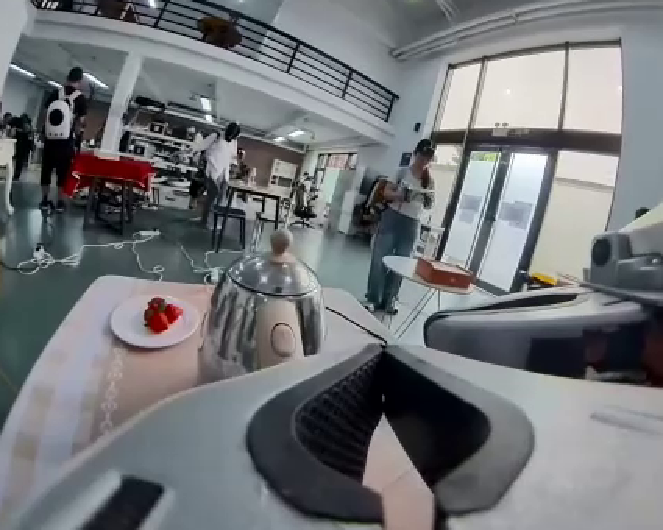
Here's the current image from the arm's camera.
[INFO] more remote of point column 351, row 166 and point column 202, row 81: point column 351, row 166
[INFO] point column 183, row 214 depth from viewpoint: 3.53 m
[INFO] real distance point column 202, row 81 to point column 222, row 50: 0.73 m
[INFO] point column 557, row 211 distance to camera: 2.25 m
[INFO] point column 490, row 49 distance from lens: 2.54 m
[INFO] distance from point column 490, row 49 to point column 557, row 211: 3.28 m
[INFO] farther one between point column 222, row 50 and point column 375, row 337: point column 222, row 50
